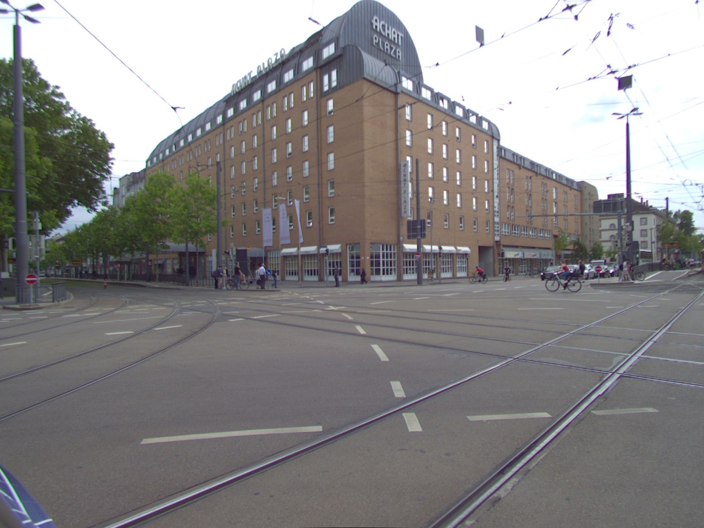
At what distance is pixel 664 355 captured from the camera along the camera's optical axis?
6.89m

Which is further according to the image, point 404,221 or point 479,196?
point 479,196

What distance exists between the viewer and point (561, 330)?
9.75 metres

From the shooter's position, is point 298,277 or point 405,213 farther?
point 298,277

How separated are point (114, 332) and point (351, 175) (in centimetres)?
3436

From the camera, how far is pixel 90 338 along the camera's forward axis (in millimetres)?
10005

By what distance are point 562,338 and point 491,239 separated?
56.7 m

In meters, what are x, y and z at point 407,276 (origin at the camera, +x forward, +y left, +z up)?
(47.17, -5.96, -1.33)

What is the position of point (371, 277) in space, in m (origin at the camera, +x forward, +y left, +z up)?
(43.91, -1.92, -1.34)

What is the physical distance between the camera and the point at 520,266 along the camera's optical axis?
72.8 meters

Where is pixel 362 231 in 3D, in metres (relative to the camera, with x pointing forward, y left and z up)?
(41.99, -1.04, 3.00)

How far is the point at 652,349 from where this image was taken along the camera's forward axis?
736 centimetres

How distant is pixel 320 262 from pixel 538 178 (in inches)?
1977

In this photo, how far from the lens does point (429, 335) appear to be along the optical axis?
9.37 metres

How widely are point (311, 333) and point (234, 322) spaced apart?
3318mm

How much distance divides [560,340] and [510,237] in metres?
63.0

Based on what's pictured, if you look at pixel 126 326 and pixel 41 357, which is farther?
pixel 126 326

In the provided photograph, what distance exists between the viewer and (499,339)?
28.1 feet

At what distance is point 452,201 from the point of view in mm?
54428

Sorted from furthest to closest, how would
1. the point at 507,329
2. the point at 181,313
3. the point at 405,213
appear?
the point at 405,213, the point at 181,313, the point at 507,329

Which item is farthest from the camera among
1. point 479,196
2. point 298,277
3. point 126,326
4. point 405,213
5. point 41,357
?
point 479,196

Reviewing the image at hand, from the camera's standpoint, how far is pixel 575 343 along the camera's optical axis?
8089 millimetres

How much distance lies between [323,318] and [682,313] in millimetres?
10328
